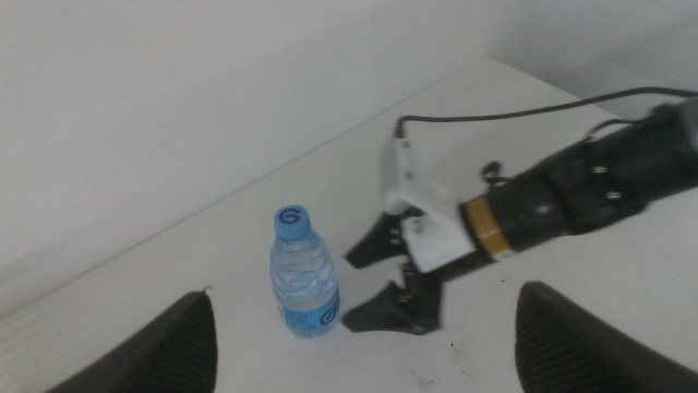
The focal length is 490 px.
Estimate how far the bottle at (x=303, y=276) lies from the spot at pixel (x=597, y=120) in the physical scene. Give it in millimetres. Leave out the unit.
545
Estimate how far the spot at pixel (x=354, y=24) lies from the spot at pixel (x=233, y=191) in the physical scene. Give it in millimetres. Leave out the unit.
289
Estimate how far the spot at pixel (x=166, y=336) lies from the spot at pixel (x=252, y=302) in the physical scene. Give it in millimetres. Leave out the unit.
501
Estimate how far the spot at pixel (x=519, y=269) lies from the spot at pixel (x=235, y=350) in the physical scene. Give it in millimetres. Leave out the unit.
335
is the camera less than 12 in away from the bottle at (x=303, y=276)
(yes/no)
no
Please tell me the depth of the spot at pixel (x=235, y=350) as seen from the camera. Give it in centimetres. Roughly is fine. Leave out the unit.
53
